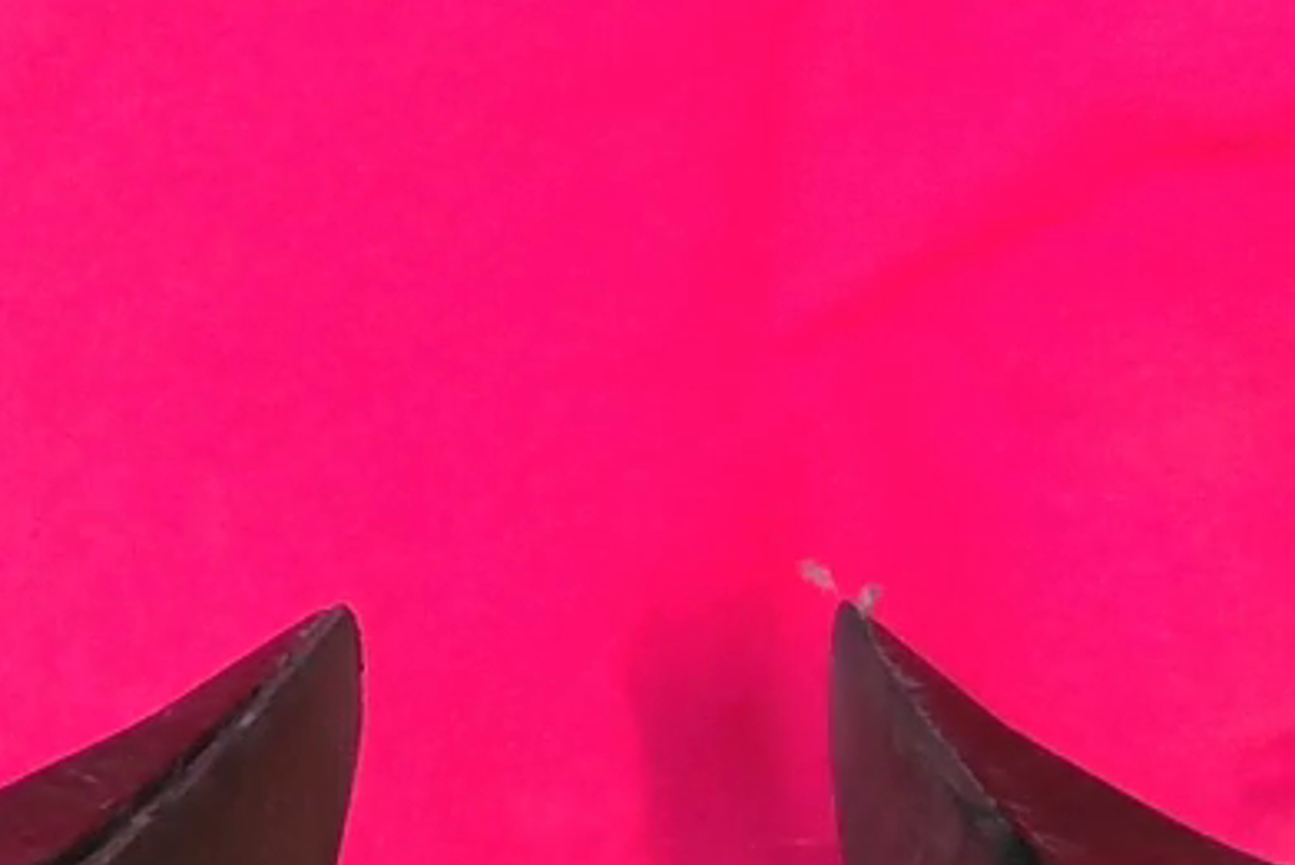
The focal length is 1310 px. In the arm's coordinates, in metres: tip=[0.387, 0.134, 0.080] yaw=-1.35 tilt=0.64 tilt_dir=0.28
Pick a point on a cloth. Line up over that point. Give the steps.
Cloth: at (538, 183)
Spot straight below the gripper: (622, 512)
Error right in the image ≈ -0.012 m
Error up in the image ≈ 0.051 m
Image right, in the arm's axes = (cos(yaw), sin(yaw)) = (cos(-1.35), sin(-1.35)) = (0.219, -0.976)
Image up, in the arm's axes = (-sin(yaw), cos(yaw)) = (0.976, 0.219)
Move = error right · image right + error up · image up = -0.012 · (0.219, -0.976) + 0.051 · (0.976, 0.219) = (0.047, 0.023) m
New position = tip + move = (0.387, 0.134) + (0.047, 0.023) = (0.434, 0.157) m
Length of the move = √(0.047² + 0.023²) = 0.052 m
Lined up to begin with (within 0.02 m)? 0.052 ≥ 0.02, so no
